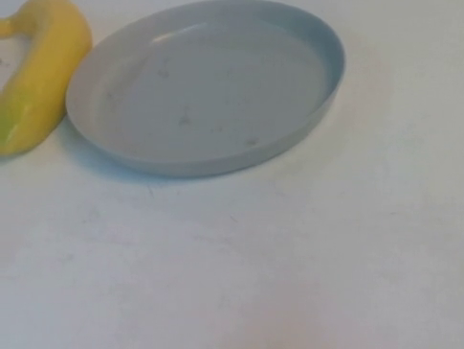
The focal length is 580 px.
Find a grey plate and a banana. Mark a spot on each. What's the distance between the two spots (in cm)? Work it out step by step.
Grey plate: at (203, 89), depth ≈ 41.9 cm
Banana: at (33, 108), depth ≈ 38.7 cm
Difference in the image plane ≈ 10.7 cm
Depth difference = 41.9 - 38.7 = 3.2 cm
Distance = √(difference in the image plane² + depth difference²) = √(10.7² + 3.2²) = 11.2 cm
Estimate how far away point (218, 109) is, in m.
0.399
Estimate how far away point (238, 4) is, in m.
0.479
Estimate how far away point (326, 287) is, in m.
0.286
